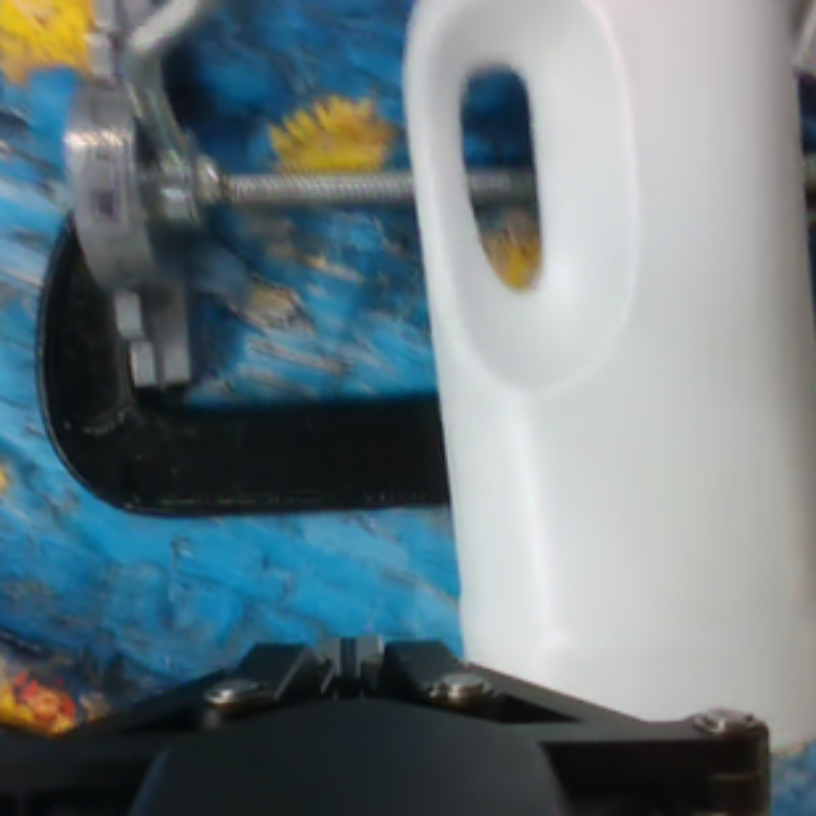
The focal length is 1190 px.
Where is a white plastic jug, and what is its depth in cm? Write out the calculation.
Location: (630, 372)
Endpoints: (431, 329), (809, 293)
Size in the image = √((809 - 431)² + (329 - 293)²) = 380 px
True size ≈ 12.0 cm
Distance from the camera = focal length · true size / size in the image = 1190 · 12.0 / 380 = 37.6 cm
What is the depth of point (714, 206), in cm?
36.0
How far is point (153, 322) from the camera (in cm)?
44.5
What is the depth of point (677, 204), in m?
0.360
